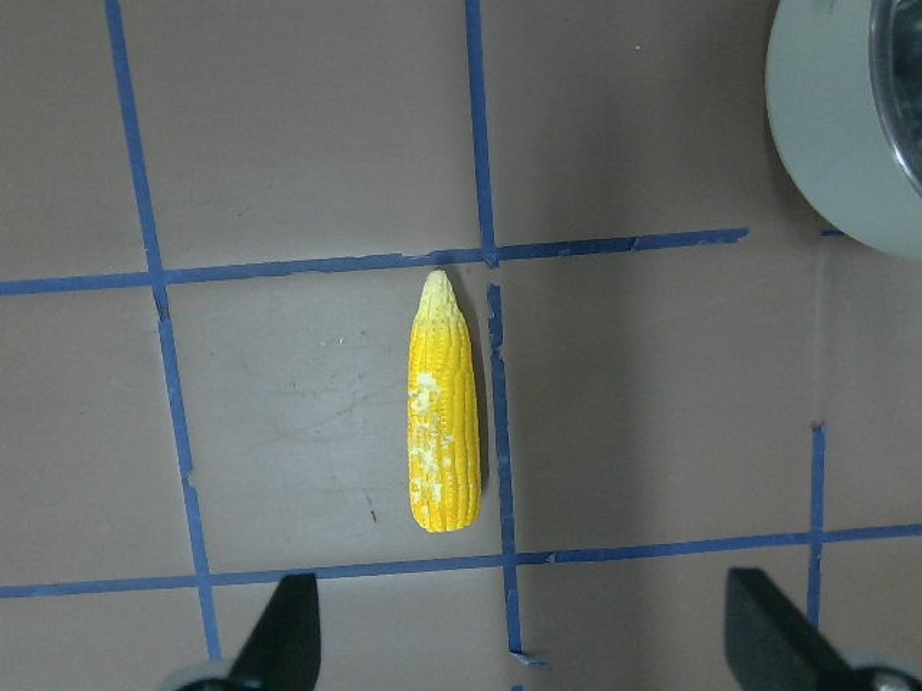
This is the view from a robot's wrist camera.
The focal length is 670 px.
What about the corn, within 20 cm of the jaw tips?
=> no
